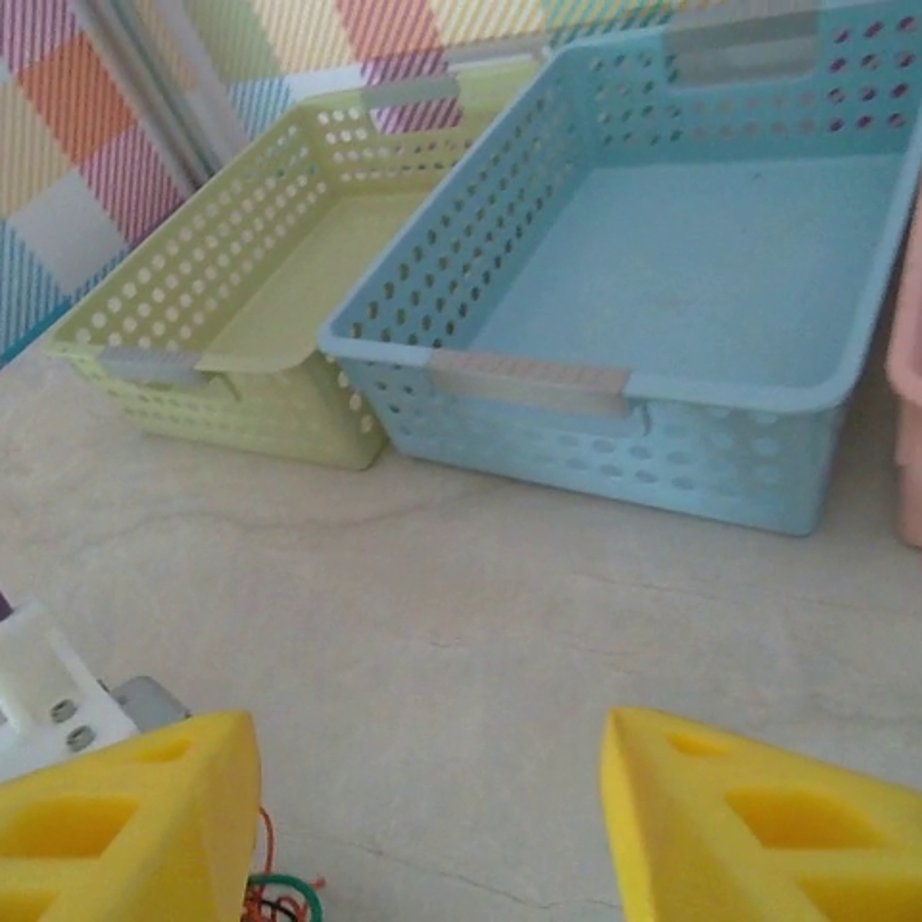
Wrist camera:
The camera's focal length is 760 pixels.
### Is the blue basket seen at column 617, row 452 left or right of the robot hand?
Right

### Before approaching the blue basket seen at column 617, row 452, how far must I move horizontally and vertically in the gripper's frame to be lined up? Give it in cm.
Right by 7.4 centimeters and down by 5.0 centimeters

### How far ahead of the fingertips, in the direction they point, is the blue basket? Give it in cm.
About 19.2 centimeters

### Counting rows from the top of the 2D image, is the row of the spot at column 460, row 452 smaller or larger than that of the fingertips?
Smaller

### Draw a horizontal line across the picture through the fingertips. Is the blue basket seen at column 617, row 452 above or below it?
Above

